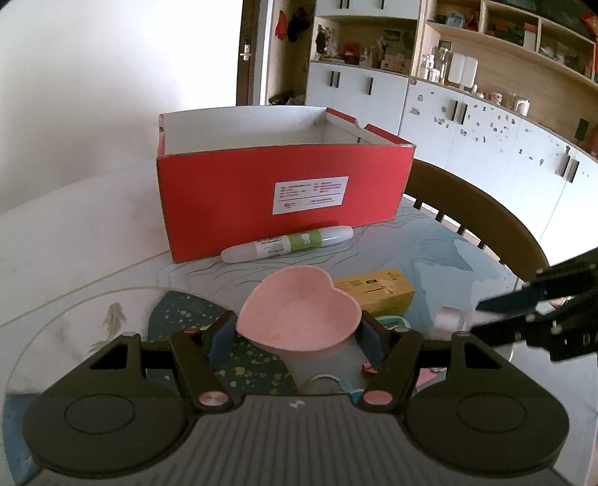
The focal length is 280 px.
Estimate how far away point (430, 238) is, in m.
0.32
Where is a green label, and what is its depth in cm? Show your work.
Location: (306, 240)
Edges: (290, 243), (321, 237)
Size in the image = √((321 − 290)² + (243 − 237)²) = 32 px
Physical size ≈ 3.2 cm
Depth = focal length × physical size / size in the image = 280 × 3.2 / 32 = 28.0 cm
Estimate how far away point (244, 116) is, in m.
0.37
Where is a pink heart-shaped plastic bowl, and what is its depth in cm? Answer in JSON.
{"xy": [295, 311], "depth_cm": 14.8}
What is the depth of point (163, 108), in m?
0.92
